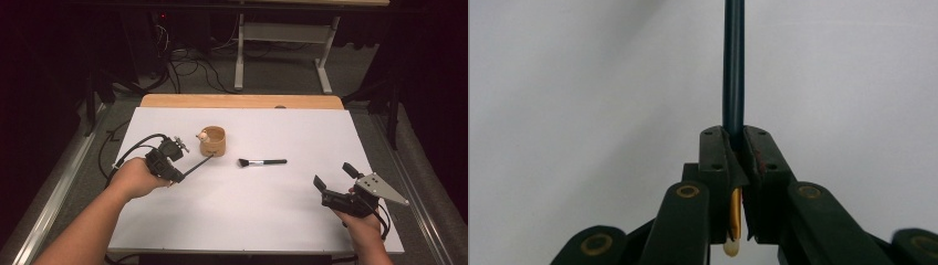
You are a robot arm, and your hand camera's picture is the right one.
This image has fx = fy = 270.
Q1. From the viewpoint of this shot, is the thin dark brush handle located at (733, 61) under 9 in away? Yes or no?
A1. Yes

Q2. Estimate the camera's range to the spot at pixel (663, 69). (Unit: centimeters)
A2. Approx. 17.2 cm

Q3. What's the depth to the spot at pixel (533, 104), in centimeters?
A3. Approx. 16.9 cm

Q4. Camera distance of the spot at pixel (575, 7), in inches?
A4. Approx. 6.7 in

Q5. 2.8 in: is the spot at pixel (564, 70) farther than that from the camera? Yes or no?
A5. Yes

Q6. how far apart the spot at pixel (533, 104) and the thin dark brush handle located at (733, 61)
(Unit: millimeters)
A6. Approx. 135 mm

